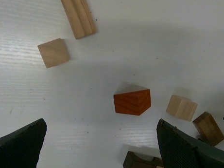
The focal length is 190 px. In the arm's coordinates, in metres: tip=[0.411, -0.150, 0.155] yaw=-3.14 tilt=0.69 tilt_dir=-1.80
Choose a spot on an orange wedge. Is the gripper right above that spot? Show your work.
Orange wedge: at (132, 102)
Spot straight below the gripper: (86, 91)
Gap right in the image ≈ 0.065 m
Gap up in the image ≈ -0.013 m
Image right, in the arm's axes = (cos(yaw), sin(yaw)) = (cos(-3.14), sin(-3.14)) = (-1.000, -0.002)
Image up, in the arm's axes = (-sin(yaw), cos(yaw)) = (0.002, -1.000)
Move = gap right × image right + gap up × image up = 0.065 × (-1.000, -0.002) + (-0.013) × (0.002, -1.000) = (-0.065, 0.013) m
Goal = tip + move = (0.411, -0.150) + (-0.065, 0.013) = (0.346, -0.137) m
Distance to move = √((-0.065)² + 0.013²) = 0.066 m
Lined up (within 0.02 m)? 0.066 ≥ 0.02, so no
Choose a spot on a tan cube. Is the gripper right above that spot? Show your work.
Tan cube: at (53, 52)
Spot straight below the gripper: (86, 91)
Gap right in the image ≈ -0.042 m
Gap up in the image ≈ 0.054 m
Image right, in the arm's axes = (cos(yaw), sin(yaw)) = (cos(-3.14), sin(-3.14)) = (-1.000, -0.002)
Image up, in the arm's axes = (-sin(yaw), cos(yaw)) = (0.002, -1.000)
Move = gap right × image right + gap up × image up = -0.042 × (-1.000, -0.002) + 0.054 × (0.002, -1.000) = (0.042, -0.054) m
Goal = tip + move = (0.411, -0.150) + (0.042, -0.054) = (0.453, -0.204) m
Distance to move = √(0.042² + (-0.054)²) = 0.068 m
Lined up (within 0.02 m)? 0.068 ≥ 0.02, so no
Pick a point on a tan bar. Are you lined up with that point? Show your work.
Tan bar: at (77, 11)
Spot straight below the gripper: (86, 91)
Gap right in the image ≈ -0.011 m
Gap up in the image ≈ 0.106 m
Image right, in the arm's axes = (cos(yaw), sin(yaw)) = (cos(-3.14), sin(-3.14)) = (-1.000, -0.002)
Image up, in the arm's axes = (-sin(yaw), cos(yaw)) = (0.002, -1.000)
Move = gap right × image right + gap up × image up = -0.011 × (-1.000, -0.002) + 0.106 × (0.002, -1.000) = (0.011, -0.106) m
Goal = tip + move = (0.411, -0.150) + (0.011, -0.106) = (0.422, -0.256) m
Distance to move = √(0.011² + (-0.106)²) = 0.107 m
Lined up (within 0.02 m)? 0.107 ≥ 0.02, so no
